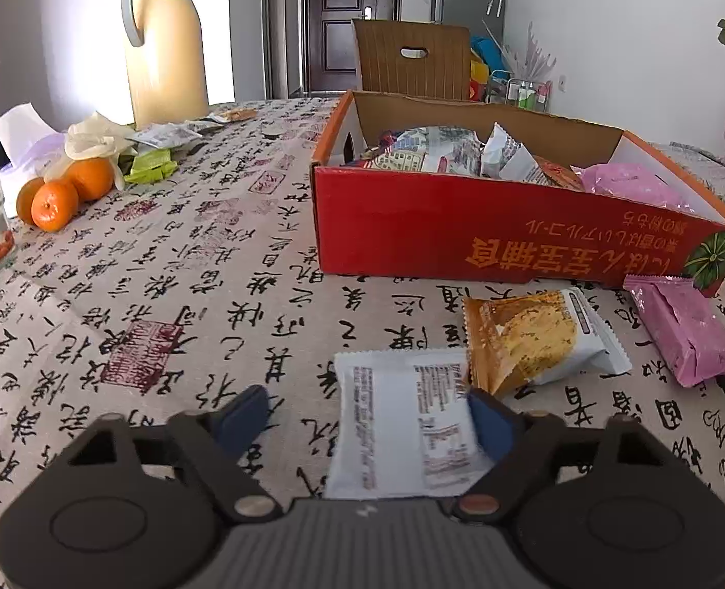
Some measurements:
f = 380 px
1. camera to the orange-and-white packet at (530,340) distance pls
approximately 0.162 metres
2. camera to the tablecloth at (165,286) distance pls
approximately 0.224 metres
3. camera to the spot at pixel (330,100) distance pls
approximately 0.640 metres
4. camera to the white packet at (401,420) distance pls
approximately 0.146 metres
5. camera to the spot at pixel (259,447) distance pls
approximately 0.145 metres
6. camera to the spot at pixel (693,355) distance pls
approximately 0.153 metres
